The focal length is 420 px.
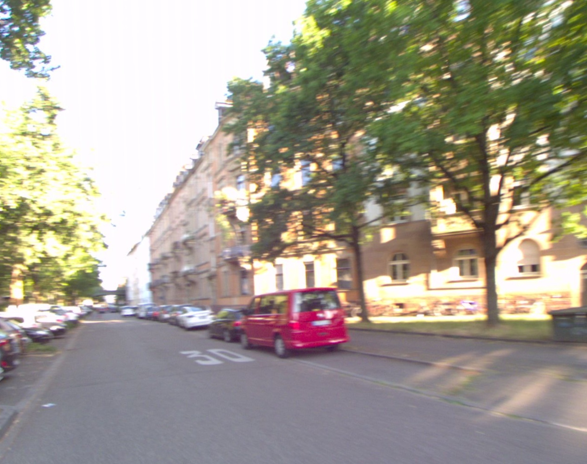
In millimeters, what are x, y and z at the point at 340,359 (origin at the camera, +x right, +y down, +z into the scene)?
(1306, 3513, 11279)

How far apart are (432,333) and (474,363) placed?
5102 millimetres

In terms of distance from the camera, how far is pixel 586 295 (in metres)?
21.4

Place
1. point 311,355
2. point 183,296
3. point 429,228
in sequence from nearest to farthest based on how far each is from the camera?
point 311,355 → point 429,228 → point 183,296

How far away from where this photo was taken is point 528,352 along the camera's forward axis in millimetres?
10056

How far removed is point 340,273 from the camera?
94.9 feet

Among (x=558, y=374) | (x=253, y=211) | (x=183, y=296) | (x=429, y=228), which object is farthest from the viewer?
(x=183, y=296)

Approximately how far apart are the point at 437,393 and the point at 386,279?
773 inches

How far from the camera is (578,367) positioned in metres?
7.83

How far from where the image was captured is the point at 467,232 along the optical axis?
76.3 ft

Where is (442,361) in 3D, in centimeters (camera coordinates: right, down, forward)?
(346, 300, 945)

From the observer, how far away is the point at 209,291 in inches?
1677

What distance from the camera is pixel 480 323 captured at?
1672 centimetres

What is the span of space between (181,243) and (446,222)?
38660 millimetres

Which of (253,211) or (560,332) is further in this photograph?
(253,211)

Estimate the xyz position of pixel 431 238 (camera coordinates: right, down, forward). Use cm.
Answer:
(809, 47, 2526)

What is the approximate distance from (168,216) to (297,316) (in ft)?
187

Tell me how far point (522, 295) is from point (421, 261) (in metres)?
5.66

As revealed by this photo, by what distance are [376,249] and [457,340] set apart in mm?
14276

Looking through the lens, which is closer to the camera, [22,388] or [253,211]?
[22,388]

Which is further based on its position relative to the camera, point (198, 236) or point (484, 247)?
point (198, 236)

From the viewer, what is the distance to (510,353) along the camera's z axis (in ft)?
32.9

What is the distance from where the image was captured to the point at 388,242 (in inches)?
1046
